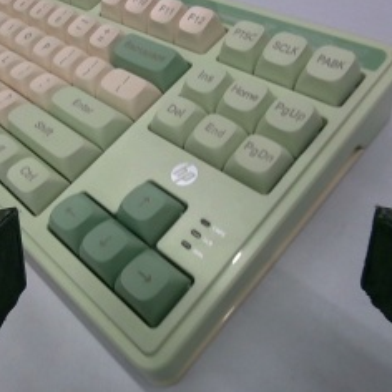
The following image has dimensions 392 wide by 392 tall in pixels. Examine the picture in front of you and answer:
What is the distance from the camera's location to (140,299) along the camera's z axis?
105 millimetres

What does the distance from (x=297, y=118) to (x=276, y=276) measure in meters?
0.06

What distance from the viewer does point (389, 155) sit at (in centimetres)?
15.9

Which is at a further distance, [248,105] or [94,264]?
[248,105]

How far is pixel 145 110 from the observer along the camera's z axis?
153 millimetres

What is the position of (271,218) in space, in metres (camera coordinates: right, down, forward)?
(0.024, 0.007, 0.121)

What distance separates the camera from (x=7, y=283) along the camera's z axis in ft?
0.26

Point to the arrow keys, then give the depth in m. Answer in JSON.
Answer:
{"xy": [123, 241], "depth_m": 0.116}

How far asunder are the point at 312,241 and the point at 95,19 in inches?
5.96

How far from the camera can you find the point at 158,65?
0.512 feet

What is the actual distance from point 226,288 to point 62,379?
0.217 feet

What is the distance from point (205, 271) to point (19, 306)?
78 mm

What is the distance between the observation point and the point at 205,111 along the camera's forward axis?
14.4 centimetres

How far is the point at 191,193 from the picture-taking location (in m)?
0.13

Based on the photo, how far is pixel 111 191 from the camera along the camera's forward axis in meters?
0.13

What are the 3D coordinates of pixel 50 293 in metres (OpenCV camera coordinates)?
(-0.057, 0.038, 0.137)

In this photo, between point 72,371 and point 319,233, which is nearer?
point 72,371
